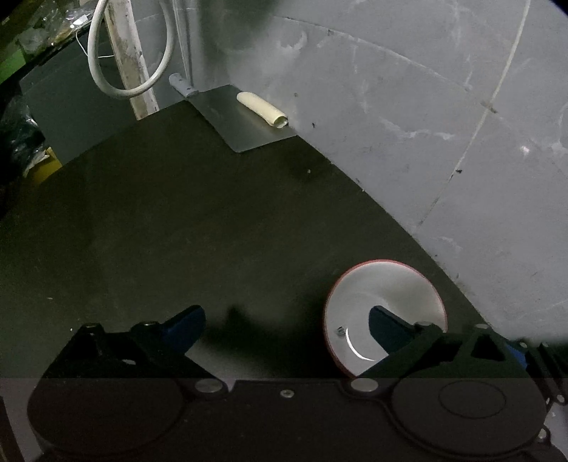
quick q: the grey wall @ <426, 124> farther from cam than the spot at pixel <178, 226>? (Y/N)
N

Please give distance of the cream roll @ <263, 110> from the grey wall @ <426, 124>.
approx. 21.3cm

What's the camera depth reading for the spot at pixel <468, 67>?
approx. 10.7cm

